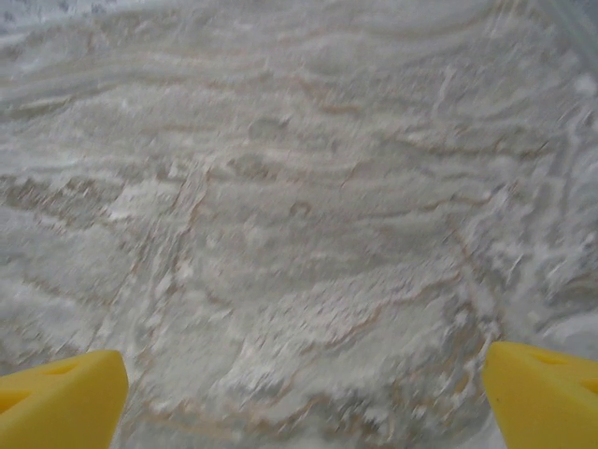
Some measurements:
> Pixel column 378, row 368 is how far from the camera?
20.3 cm
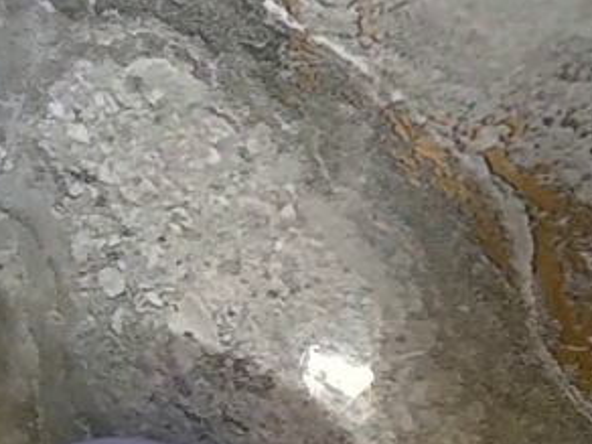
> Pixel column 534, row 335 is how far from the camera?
8.0 cm
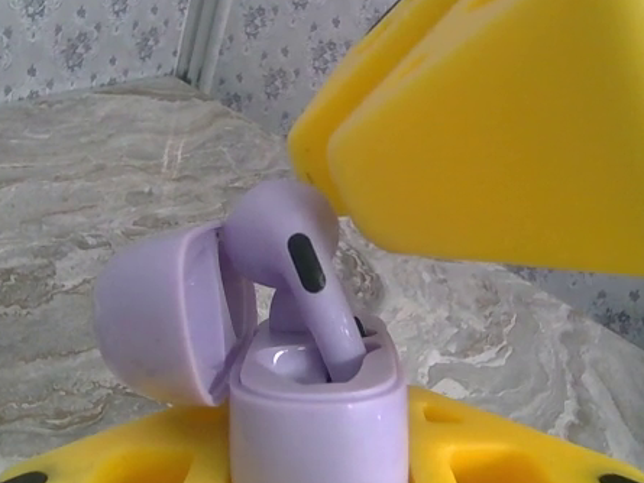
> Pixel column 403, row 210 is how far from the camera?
6.4 cm
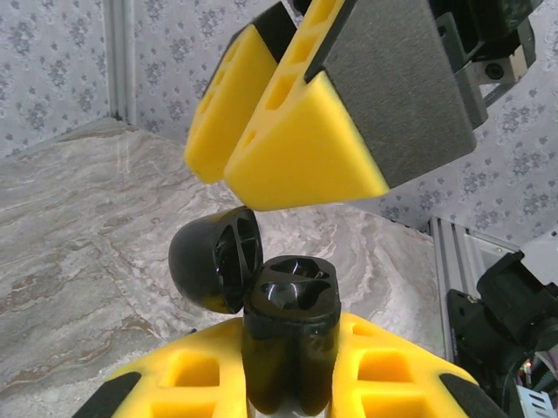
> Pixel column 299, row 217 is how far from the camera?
60.0 cm
